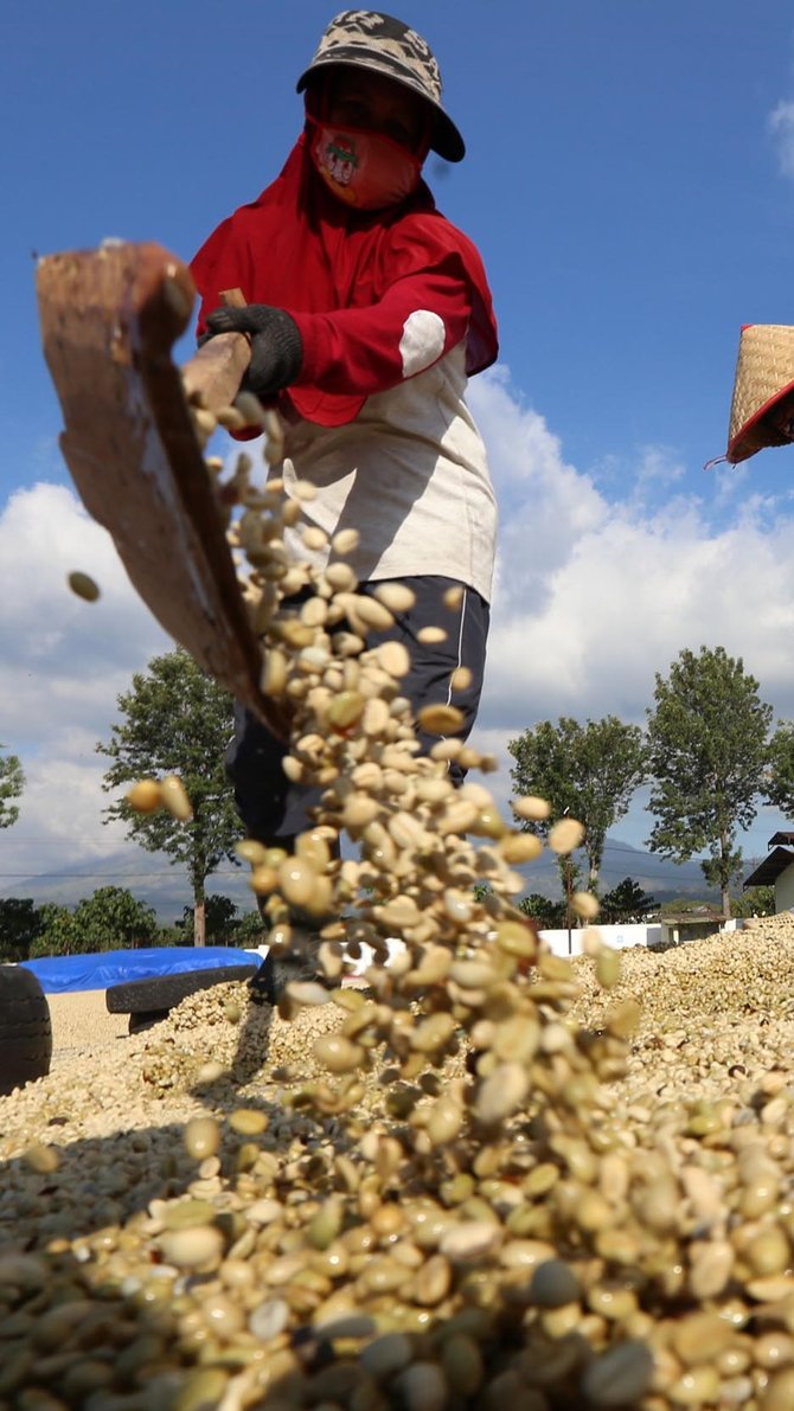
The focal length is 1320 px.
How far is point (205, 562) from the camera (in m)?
1.126
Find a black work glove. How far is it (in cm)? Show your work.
Location: (264, 345)
Edges: (238, 309), (289, 383)
Size in the image = sqrt((289 - 238)^2 + (383 - 309)^2) = 90 px
Actual size: about 10.1 cm
Distance = focal length * actual size / size in the image = 1320 * 10.1 / 90 = 148.1 cm
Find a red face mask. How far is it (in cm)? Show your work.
Location: (363, 165)
Edges: (309, 139), (414, 191)
Size in the image = sqrt((414 - 309)^2 + (191 - 139)^2) = 117 px
Actual size: about 16.8 cm
Distance = focal length * actual size / size in the image = 1320 * 16.8 / 117 = 189.5 cm
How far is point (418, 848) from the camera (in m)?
1.137
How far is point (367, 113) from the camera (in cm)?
186.9
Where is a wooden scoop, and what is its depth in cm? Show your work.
Location: (151, 444)
Edges: (96, 250), (279, 732)
Size in the image = sqrt((279 - 96)^2 + (732 - 250)^2) = 516 px
Actual size: about 42.7 cm
Distance = focal length * actual size / size in the image = 1320 * 42.7 / 516 = 109.2 cm
